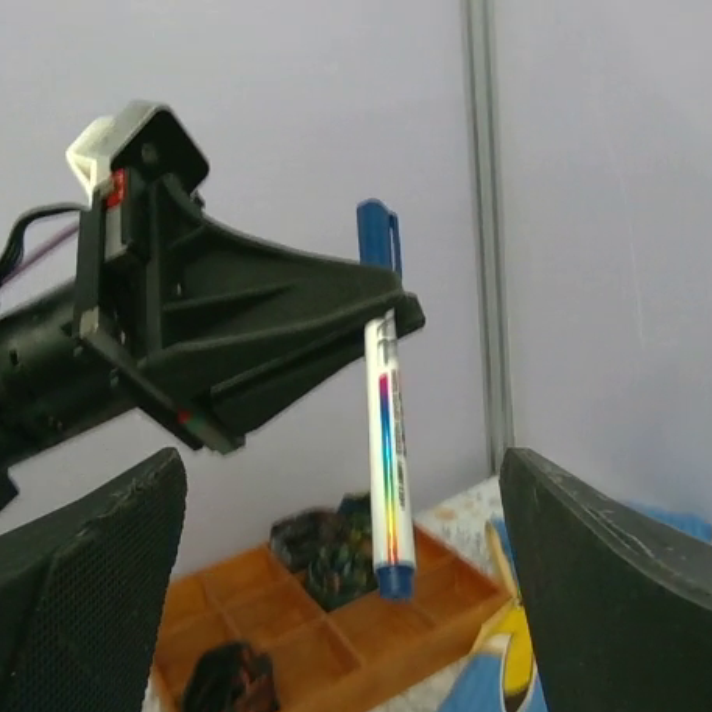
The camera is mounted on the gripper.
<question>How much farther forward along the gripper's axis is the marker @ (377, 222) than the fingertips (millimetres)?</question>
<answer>Around 114mm.</answer>
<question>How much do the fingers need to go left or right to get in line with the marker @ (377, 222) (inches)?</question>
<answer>Right 0.4in.</answer>
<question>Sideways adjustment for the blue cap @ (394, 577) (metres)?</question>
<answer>Right 0.012m.</answer>
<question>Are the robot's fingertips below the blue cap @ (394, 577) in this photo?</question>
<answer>No.</answer>
